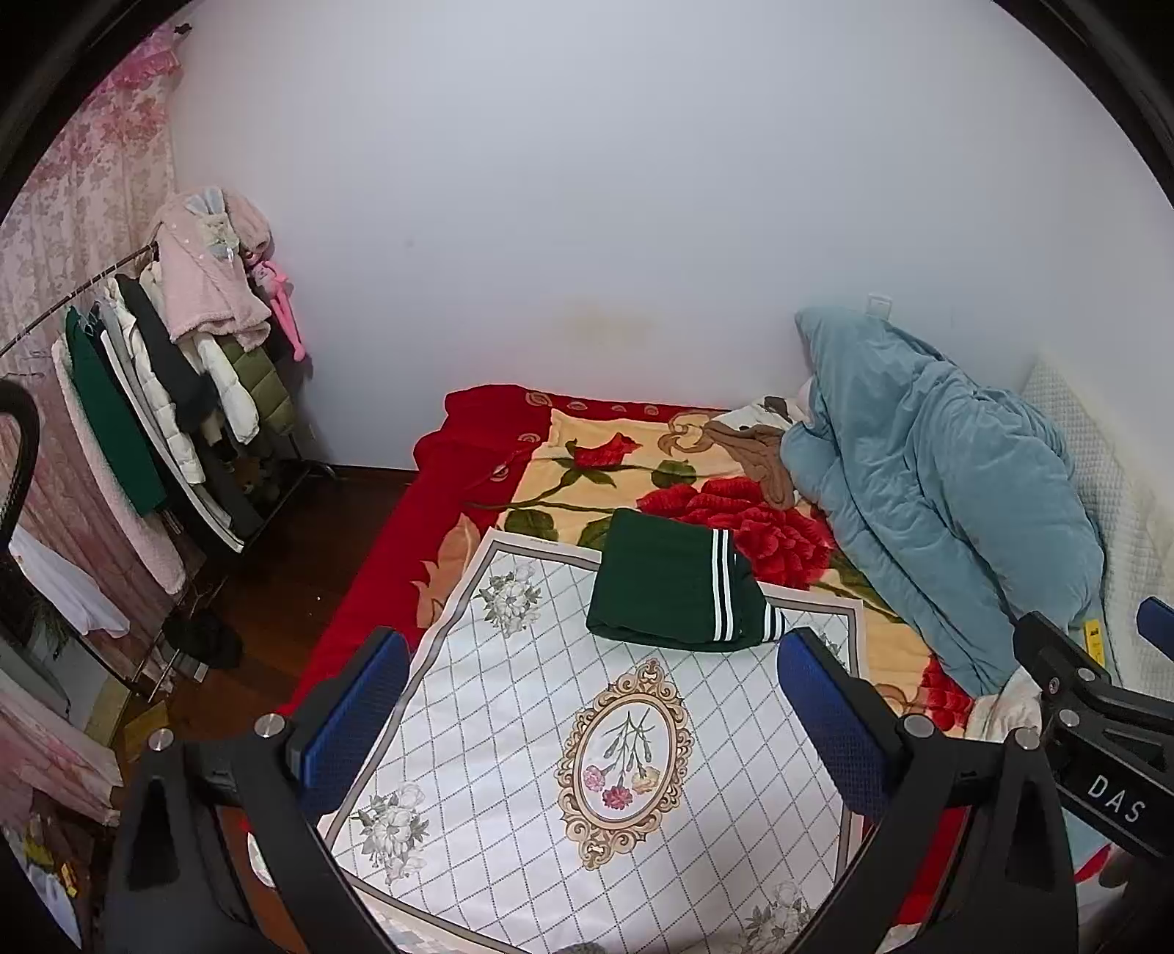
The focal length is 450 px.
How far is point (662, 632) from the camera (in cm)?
69.2
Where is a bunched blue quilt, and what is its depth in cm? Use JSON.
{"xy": [940, 500], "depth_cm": 66.7}
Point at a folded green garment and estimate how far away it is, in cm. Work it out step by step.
Location: (668, 588)
Edges: (598, 569), (766, 606)
Size in the image = √((766 - 598)² + (606 - 569)²) = 172 px
Physical size ≈ 30.1 cm
Distance from the camera = focal length · physical size / size in the image = 450 · 30.1 / 172 = 78.8 cm
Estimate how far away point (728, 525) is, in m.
0.918
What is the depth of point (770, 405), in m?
1.148
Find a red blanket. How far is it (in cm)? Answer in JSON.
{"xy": [456, 500], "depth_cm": 98.5}
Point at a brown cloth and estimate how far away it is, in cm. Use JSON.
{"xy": [764, 456], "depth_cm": 103.5}
